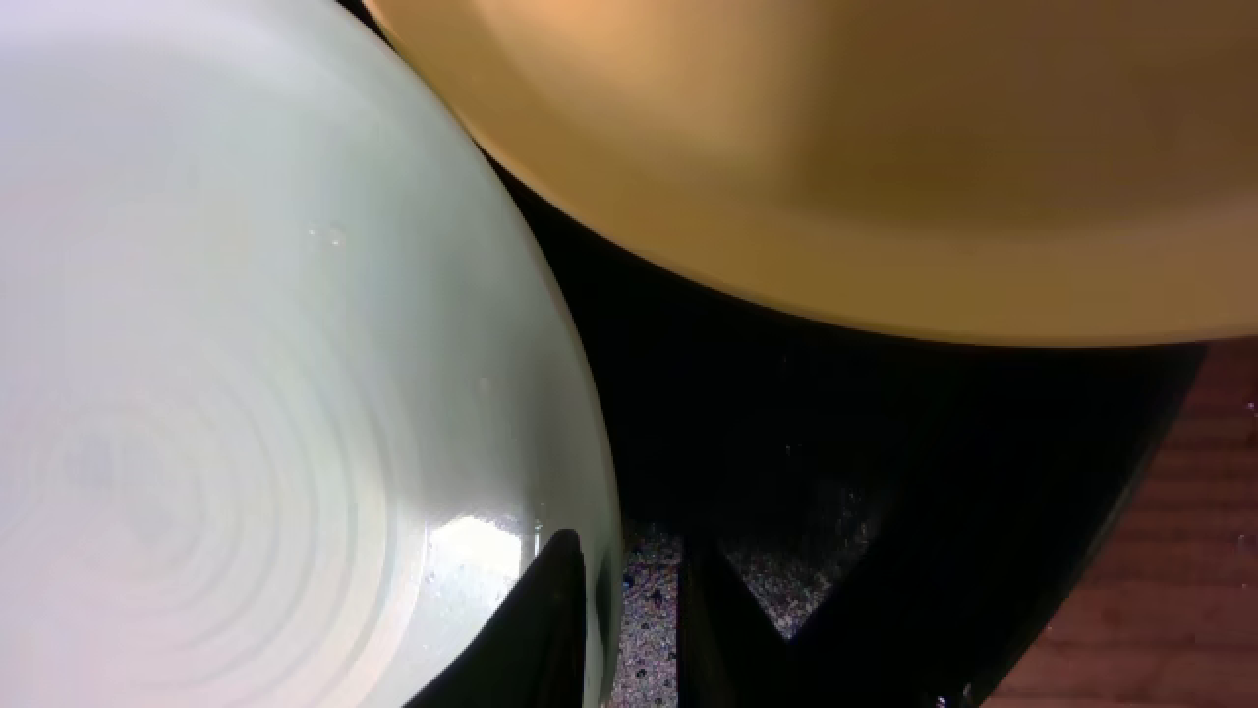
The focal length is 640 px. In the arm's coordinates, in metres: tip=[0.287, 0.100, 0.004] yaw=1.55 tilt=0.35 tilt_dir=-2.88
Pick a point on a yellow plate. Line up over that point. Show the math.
Yellow plate: pixel (954, 170)
Going straight down, the gripper lands at: (631, 546)
Offset right in the image ≈ 0.046 m
Offset up in the image ≈ 0.061 m
Image right, in the arm's axes = (cos(yaw), sin(yaw)) = (cos(1.55), sin(1.55)) = (0.021, 1.000)
Image up, in the arm's axes = (-sin(yaw), cos(yaw)) = (-1.000, 0.021)
Move = offset right × image right + offset up × image up = 0.046 × (0.021, 1.000) + 0.061 × (-1.000, 0.021) = (-0.060, 0.047) m
New position = tip + move = (0.287, 0.100) + (-0.060, 0.047) = (0.227, 0.147) m
Length of the move = √((-0.060)² + 0.047²) = 0.076 m
Lined up before moving (within 0.02 m)? 0.076 ≥ 0.02, so no
